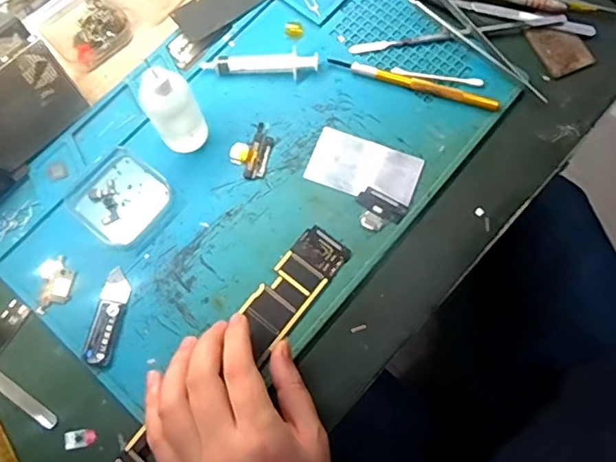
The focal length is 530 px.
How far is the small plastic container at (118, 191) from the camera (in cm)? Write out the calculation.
Edges: (152, 168), (92, 233)
True size parallel to the image plane: about 6.6 cm
Size in the image = sqrt((152 - 92)^2 + (233 - 168)^2) = 88 px
Depth = focal length * true size / size in the image = 530 * 6.6 / 88 = 39.8 cm
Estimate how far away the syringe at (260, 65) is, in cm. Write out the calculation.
Edges: (205, 62), (316, 71)
True size parallel to the image plane: about 8.8 cm
Size in the image = sqrt((316 - 205)^2 + (71 - 62)^2) = 111 px
Depth = focal length * true size / size in the image = 530 * 8.8 / 111 = 42.0 cm
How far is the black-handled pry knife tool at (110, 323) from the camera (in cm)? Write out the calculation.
Edges: (120, 268), (91, 366)
True size parallel to the image plane: about 7.1 cm
Size in the image = sqrt((120 - 91)^2 + (366 - 268)^2) = 102 px
Depth = focal length * true size / size in the image = 530 * 7.1 / 102 = 36.9 cm
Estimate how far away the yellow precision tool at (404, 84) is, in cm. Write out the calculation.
Edges: (327, 60), (499, 106)
True size parallel to the image plane: about 14.0 cm
Size in the image = sqrt((499 - 327)^2 + (106 - 60)^2) = 178 px
Depth = focal length * true size / size in the image = 530 * 14.0 / 178 = 41.7 cm
